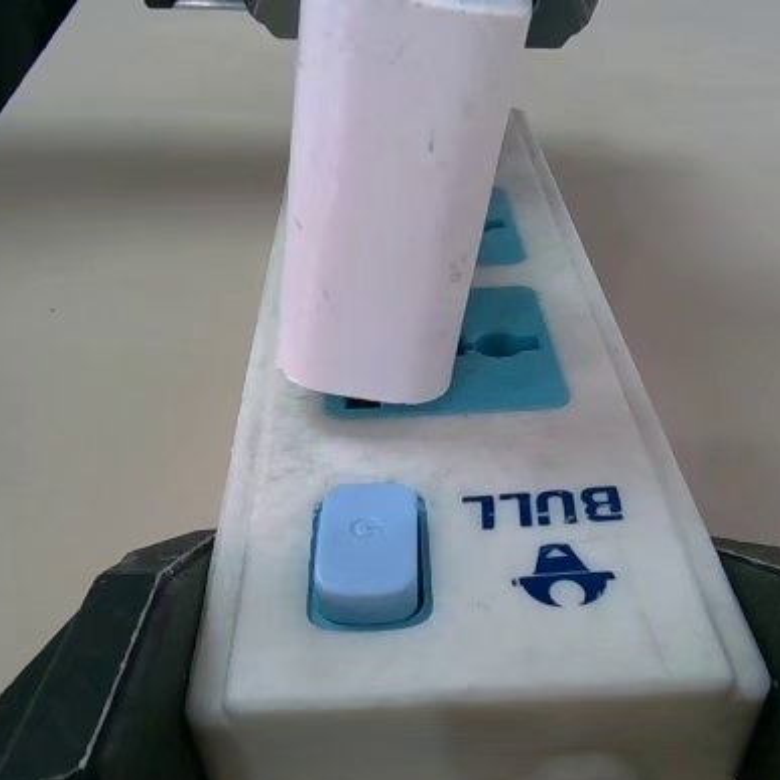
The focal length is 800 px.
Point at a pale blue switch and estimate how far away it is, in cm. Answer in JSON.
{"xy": [369, 523], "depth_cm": 8.3}
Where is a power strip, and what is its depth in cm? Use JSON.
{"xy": [571, 660], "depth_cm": 7.2}
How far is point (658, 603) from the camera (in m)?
0.077
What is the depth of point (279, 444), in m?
0.097
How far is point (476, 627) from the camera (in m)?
0.076
